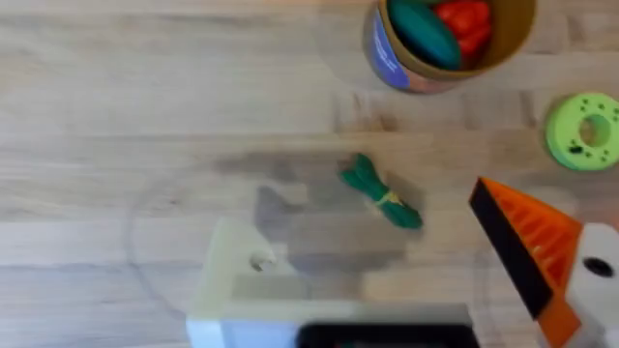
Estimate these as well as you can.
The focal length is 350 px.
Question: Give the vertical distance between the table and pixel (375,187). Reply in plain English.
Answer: It's 23 mm up.

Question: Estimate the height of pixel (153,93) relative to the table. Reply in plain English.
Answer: Its height is 0 mm.

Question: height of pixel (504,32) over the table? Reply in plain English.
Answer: It's 63 mm up.

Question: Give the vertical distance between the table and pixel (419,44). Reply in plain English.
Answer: Its height is 90 mm.

